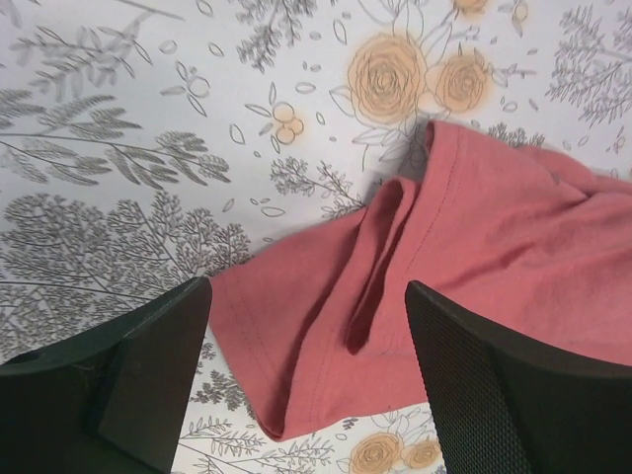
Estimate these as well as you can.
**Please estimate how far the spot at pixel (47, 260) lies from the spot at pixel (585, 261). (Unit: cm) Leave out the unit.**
28.3

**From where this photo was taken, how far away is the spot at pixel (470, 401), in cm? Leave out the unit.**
8.9

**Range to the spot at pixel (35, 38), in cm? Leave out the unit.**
13.7

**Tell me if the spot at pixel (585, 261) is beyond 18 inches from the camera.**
No.

